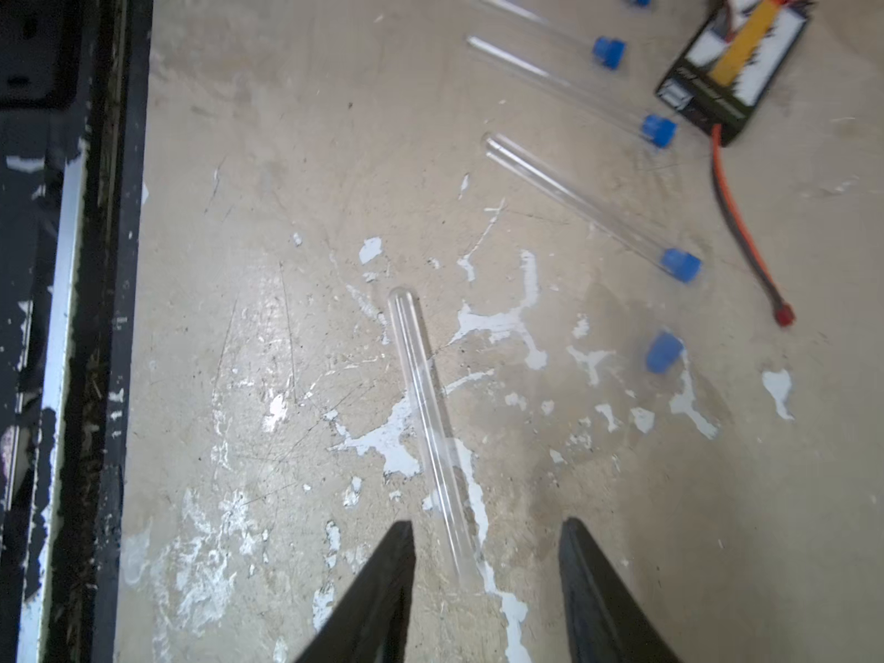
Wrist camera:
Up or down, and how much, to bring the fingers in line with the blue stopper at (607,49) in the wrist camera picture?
13.7 cm up
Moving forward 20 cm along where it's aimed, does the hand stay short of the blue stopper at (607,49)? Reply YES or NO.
YES
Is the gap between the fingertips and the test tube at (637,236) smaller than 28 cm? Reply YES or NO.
YES
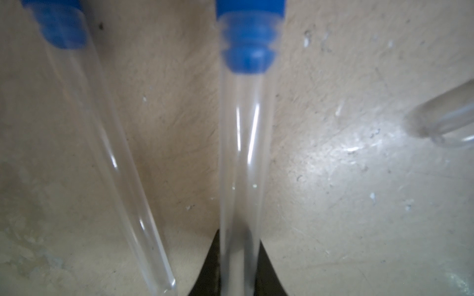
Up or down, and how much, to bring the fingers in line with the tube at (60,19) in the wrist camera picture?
9.9 cm up
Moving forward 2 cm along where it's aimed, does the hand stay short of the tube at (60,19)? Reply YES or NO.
NO
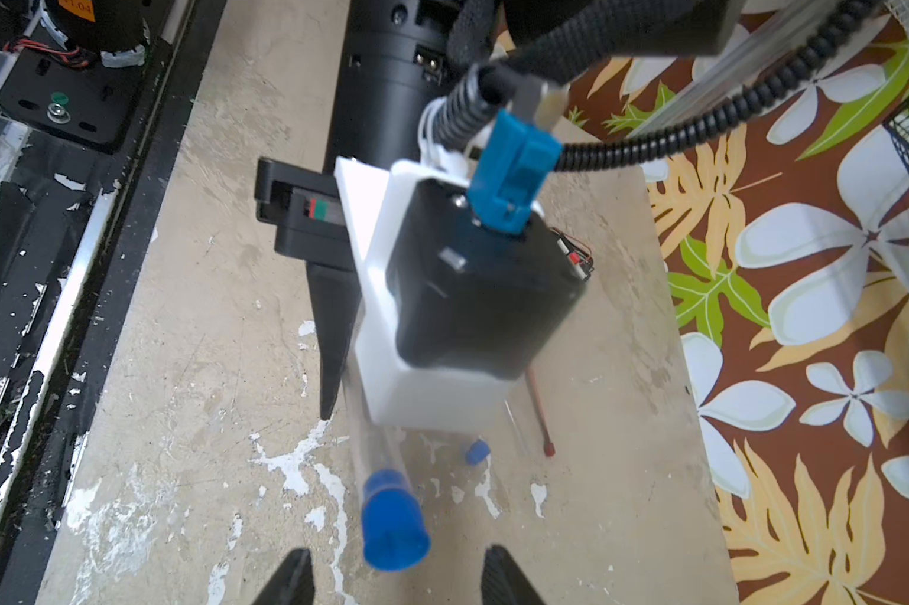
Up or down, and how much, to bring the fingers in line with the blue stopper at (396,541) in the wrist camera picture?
0.5 cm up
